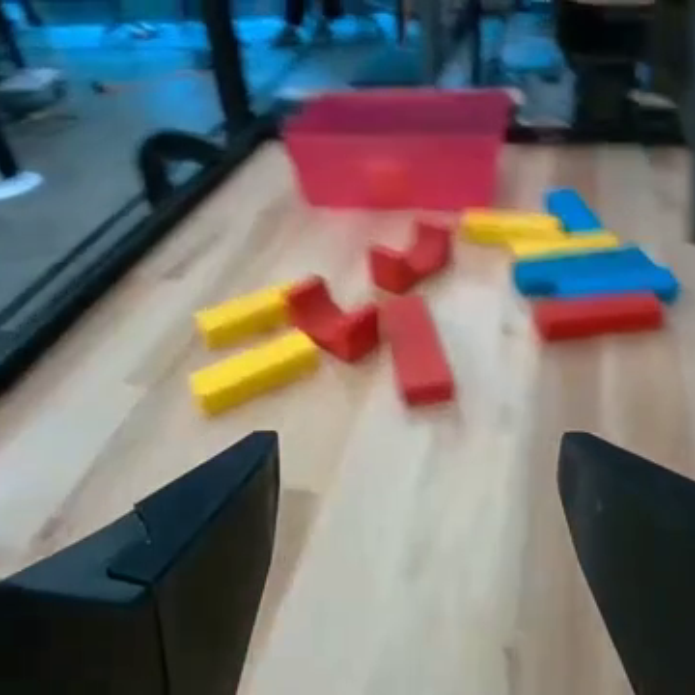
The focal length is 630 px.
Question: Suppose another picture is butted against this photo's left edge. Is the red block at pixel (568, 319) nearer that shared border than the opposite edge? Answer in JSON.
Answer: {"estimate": "no"}

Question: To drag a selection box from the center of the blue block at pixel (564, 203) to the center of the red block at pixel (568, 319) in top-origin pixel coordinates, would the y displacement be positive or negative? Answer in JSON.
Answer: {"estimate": "positive"}

